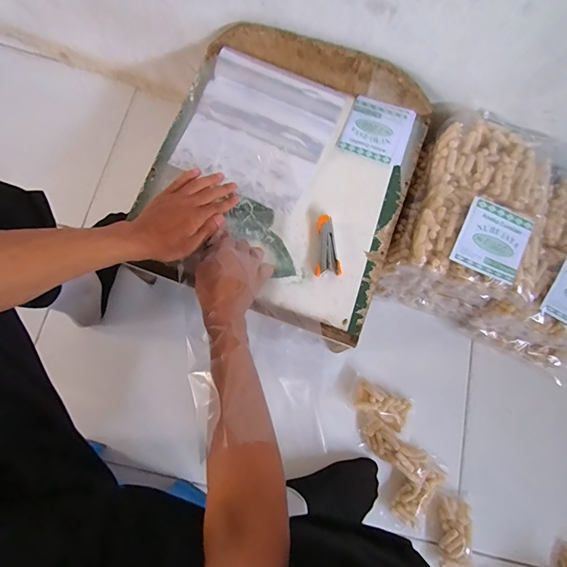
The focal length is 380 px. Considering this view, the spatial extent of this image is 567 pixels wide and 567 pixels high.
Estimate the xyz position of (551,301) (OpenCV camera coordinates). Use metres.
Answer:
(0.395, 0.026, 0.557)

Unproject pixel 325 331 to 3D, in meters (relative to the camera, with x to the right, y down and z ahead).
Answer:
(0.061, 0.070, 0.547)

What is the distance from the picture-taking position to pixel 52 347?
0.676 meters

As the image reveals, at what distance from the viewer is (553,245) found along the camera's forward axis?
1.948 ft

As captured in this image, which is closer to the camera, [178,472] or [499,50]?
[499,50]

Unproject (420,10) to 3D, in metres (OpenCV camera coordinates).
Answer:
(0.177, -0.351, 0.486)

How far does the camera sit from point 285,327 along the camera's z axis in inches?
27.74

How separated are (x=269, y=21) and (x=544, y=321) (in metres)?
0.625

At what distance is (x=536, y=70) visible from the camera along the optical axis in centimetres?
49.7

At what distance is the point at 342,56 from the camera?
58.1cm

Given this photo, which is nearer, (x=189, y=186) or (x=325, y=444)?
(x=189, y=186)

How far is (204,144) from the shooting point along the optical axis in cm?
61.1

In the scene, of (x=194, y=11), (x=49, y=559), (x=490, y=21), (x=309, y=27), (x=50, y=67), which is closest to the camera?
(x=49, y=559)

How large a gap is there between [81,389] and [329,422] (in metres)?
0.444

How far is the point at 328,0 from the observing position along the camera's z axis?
20.52 inches

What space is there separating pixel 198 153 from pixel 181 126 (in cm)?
5.9

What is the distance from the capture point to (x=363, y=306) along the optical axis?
21.84 inches

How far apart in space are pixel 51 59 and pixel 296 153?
664mm

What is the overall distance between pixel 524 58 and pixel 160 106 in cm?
66.5

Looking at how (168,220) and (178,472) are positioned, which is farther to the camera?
(178,472)

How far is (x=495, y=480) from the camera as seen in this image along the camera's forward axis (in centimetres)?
69.5

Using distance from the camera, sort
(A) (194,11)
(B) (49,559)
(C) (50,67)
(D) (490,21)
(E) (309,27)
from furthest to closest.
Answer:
(C) (50,67) > (A) (194,11) > (E) (309,27) > (D) (490,21) > (B) (49,559)

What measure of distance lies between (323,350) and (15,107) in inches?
34.34
